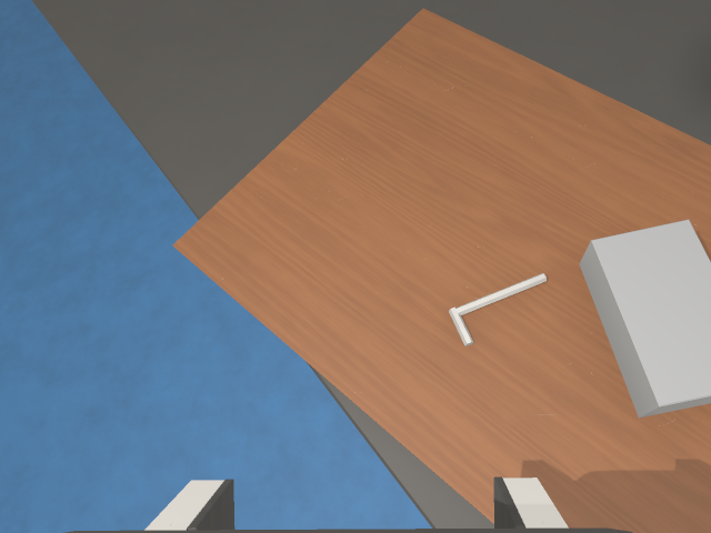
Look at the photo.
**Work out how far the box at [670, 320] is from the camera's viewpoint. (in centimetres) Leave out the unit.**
33

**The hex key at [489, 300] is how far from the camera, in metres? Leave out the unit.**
0.40

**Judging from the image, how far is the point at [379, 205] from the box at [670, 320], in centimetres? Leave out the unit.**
24

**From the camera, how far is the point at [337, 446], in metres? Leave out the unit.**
1.01

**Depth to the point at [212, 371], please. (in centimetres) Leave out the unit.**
111

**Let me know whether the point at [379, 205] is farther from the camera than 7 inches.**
Yes

